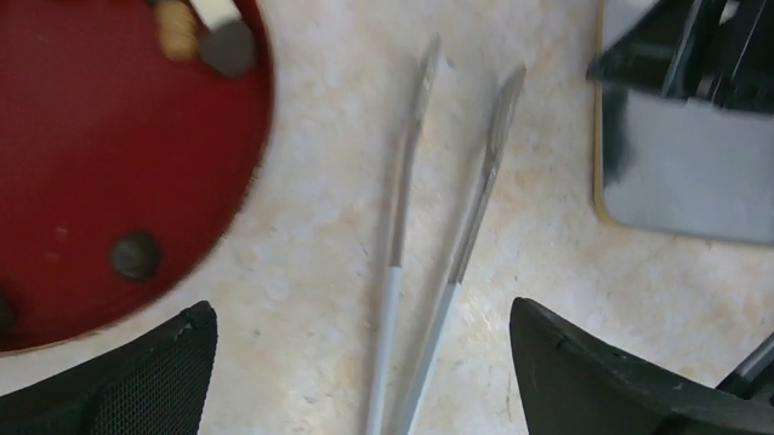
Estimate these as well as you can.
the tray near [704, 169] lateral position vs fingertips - 25.7 cm right
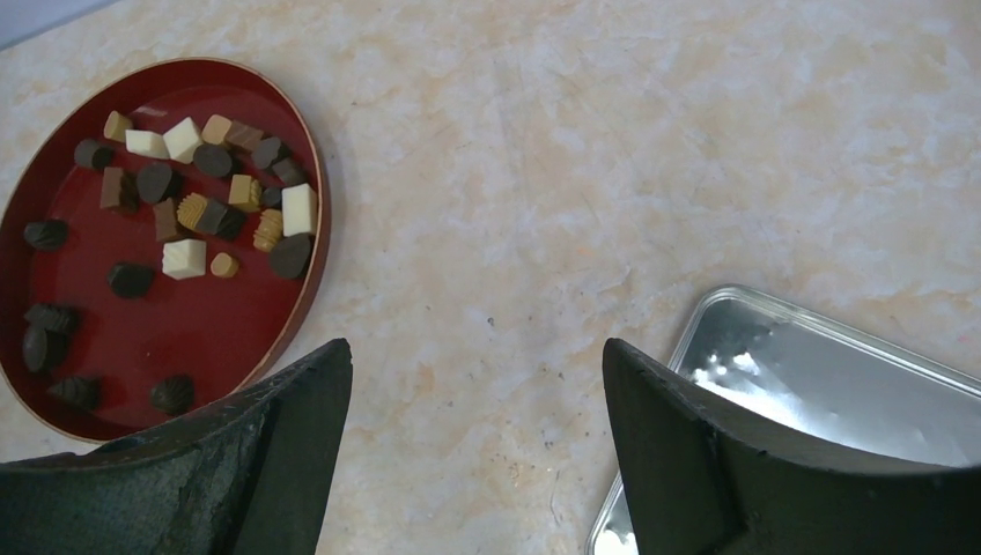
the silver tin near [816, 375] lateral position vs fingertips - 18.4 cm right
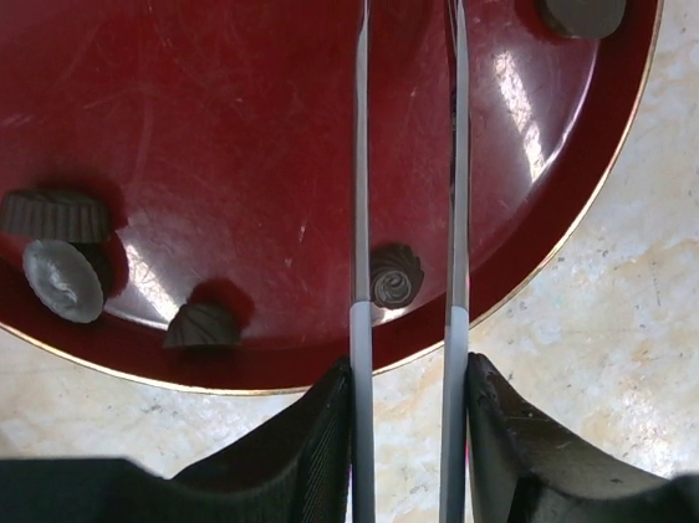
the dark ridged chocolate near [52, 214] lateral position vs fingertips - 12.9 cm left
